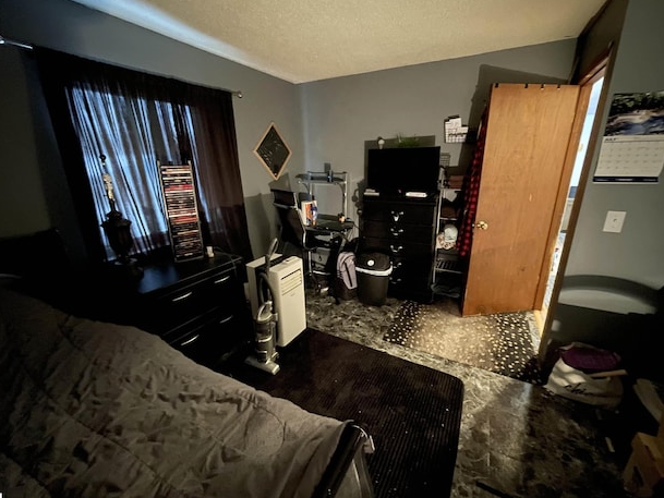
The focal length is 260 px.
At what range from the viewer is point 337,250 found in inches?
132

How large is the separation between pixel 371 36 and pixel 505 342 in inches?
107

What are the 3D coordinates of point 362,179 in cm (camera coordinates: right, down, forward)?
(38, -88, 323)

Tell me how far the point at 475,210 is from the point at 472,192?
19 centimetres

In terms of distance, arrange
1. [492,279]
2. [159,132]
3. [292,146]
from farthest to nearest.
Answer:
[292,146]
[492,279]
[159,132]

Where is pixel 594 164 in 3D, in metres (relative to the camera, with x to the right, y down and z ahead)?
(1.50, -0.49, 1.45)

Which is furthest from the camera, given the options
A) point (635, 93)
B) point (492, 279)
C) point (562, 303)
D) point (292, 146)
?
point (292, 146)

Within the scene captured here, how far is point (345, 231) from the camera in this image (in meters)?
2.98

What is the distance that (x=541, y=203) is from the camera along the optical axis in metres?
2.18

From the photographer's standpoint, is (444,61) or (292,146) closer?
(444,61)

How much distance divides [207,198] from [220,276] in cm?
85

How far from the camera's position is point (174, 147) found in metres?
2.10

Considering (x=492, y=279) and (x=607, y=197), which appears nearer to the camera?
(x=607, y=197)

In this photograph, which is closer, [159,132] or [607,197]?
[607,197]

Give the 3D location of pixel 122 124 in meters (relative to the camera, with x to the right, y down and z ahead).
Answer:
(-1.44, -0.86, 1.79)

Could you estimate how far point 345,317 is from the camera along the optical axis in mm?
2590

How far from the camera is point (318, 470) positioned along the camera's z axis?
0.66m

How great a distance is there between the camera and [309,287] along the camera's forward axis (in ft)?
10.7

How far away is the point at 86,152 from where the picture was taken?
1653 millimetres

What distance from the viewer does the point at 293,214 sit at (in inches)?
104

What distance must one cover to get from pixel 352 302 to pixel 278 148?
1987 millimetres

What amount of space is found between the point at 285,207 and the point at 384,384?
1904 millimetres

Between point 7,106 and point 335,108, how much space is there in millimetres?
2678
